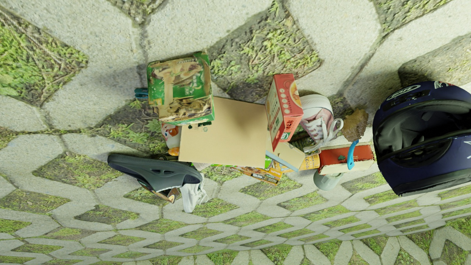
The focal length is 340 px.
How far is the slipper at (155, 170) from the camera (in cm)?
92.6
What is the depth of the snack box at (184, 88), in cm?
64.4
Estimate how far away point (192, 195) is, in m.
1.117
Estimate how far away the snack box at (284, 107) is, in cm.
71.4
